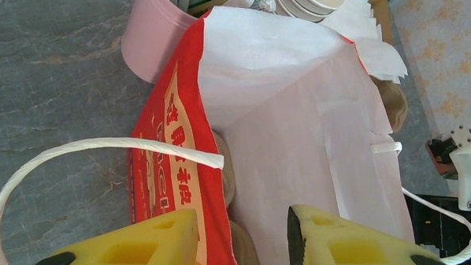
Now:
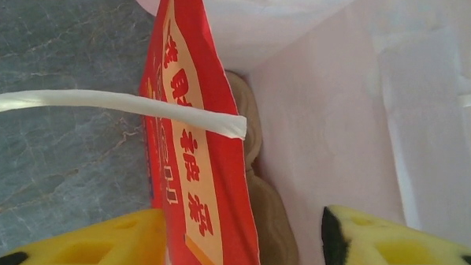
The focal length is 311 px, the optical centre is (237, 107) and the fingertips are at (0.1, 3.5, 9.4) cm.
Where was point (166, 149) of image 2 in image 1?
[164, 184]
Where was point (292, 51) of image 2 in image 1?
[260, 112]
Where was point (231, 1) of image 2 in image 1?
[213, 77]
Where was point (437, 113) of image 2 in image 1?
[359, 158]
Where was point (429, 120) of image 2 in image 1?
[355, 164]
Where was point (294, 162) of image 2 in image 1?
[262, 206]
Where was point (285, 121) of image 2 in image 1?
[255, 170]
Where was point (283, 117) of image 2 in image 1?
[253, 166]
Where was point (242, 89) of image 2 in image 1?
[219, 143]
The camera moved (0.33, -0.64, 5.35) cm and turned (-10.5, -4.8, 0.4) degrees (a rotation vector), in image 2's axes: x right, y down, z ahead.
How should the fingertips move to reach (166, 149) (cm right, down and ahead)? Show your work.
In image 1: (164, 184)
Lens distortion: small
With the camera's turn undone = (164, 184) rotated by (10.5, 4.8, -0.4) degrees = (193, 125)
Disparity in x = 193 − 166 = 27 px
Pixels from centre = 193 − 237 = -44 px
Depth = (focal length × move right − pixels from centre × move ahead) ÷ disparity = (311 × 0.33 − (-44) × 5.35) ÷ 27 = (102.63 − (-235.4)) ÷ 27 = 338.03 ÷ 27 = 12.5 cm
Right of the camera = (x − centre x) × depth ÷ focal length = (166 − 237) × 12.5 ÷ 311 = -2.9 cm
Down from the camera = (y − centre y) × depth ÷ focal length = (149 − 107) × 12.5 ÷ 311 = 1.7 cm
From the fingertips = (right, down, depth) − fingertips = (-2.9, 1.7, 12.5) − (0.1, 3.5, 9.4) = (-3.0, -1.8, 3.1) cm
Between the fingers? no
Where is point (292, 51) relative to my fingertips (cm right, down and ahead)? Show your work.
In image 1: (260, 112)
Lens distortion: small
With the camera's turn undone = (260, 112) rotated by (10.5, 4.8, -0.4) degrees = (287, 54)
Disparity in x = 287 − 292 = -5 px, too small to triangulate
Estimated depth ≈ 24.9 cm
Right of the camera = (x − centre x) × depth ÷ focal length = (292 − 237) × 24.9 ÷ 311 = 4.4 cm
Down from the camera = (y − centre y) × depth ÷ focal length = (51 − 107) × 24.9 ÷ 311 = -4.5 cm
From the fingertips = (right, down, depth) − fingertips = (4.4, -4.5, 24.9) − (0.1, 3.5, 9.4) = (4.3, -8.0, 15.5) cm
Between the fingers? no
